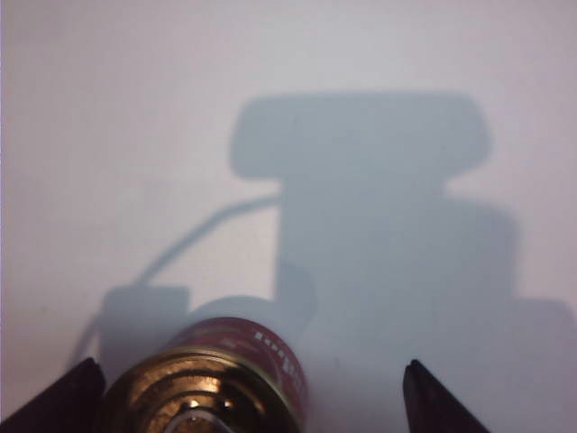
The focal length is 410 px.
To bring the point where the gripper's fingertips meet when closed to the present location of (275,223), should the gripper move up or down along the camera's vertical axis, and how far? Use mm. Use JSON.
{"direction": "up", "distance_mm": 34}

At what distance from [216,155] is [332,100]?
0.141 ft

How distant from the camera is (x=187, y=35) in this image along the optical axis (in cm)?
14.0

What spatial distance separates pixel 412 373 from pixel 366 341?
0.145 feet

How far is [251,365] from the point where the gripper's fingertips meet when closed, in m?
0.006

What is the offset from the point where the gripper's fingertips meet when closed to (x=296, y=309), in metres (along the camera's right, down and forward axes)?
(0.010, -0.005, 0.042)

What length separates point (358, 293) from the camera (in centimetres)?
13.6

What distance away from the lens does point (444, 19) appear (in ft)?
0.439

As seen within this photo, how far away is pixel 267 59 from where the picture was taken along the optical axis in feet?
0.454

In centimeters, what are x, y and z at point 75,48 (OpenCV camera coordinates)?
(-7.6, -5.8, 14.3)

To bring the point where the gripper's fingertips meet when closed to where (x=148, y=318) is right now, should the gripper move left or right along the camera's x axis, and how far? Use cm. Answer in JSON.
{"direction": "left", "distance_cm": 4.1}

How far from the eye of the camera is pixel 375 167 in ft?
0.444

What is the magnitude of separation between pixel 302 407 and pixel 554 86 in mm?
126

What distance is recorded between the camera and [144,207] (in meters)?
0.141

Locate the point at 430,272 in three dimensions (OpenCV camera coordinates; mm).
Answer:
(45, 19, 134)

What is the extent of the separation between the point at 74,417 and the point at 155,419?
2.7cm

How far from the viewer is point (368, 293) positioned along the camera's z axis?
0.135 m

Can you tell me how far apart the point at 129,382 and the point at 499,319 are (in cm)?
11.1

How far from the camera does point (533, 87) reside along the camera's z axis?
13.2 cm

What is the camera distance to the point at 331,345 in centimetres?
13.6

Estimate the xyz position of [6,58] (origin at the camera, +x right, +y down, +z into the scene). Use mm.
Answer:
(-102, -56, 145)
